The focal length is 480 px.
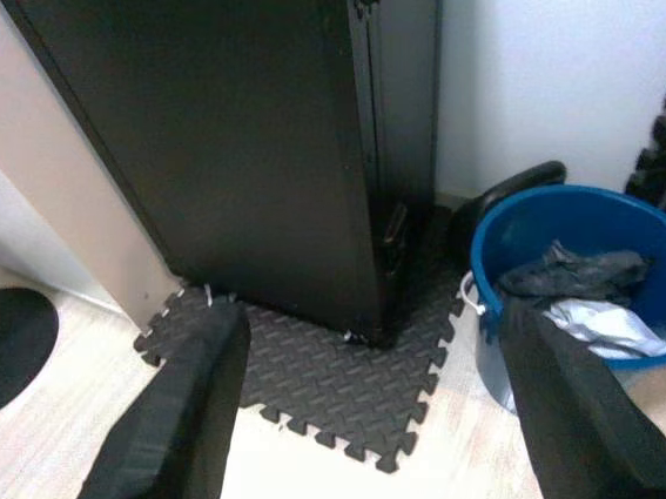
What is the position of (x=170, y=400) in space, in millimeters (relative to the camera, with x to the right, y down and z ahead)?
(-24, 23, 73)

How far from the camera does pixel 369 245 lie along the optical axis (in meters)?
0.675

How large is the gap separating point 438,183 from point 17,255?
2.981ft

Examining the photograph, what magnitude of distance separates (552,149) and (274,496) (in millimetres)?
760

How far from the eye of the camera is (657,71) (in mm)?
700

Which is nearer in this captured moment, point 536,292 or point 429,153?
point 536,292

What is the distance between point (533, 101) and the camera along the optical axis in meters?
0.814

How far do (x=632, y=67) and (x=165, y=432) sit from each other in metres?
0.849

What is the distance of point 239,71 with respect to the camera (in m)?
0.529

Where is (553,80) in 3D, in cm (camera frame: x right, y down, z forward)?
(35.9, -27.6, 77.2)

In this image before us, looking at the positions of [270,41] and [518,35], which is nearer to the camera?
[270,41]

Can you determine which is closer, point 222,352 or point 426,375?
point 222,352

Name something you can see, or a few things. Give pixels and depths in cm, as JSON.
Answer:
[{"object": "foam mat", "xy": [347, 386], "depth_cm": 83.8}]

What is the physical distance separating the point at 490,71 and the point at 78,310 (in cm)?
95.3

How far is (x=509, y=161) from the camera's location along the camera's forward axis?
0.928 meters

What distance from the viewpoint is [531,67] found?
77.1 cm

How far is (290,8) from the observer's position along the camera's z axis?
0.441 m

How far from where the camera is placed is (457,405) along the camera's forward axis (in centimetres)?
80.3
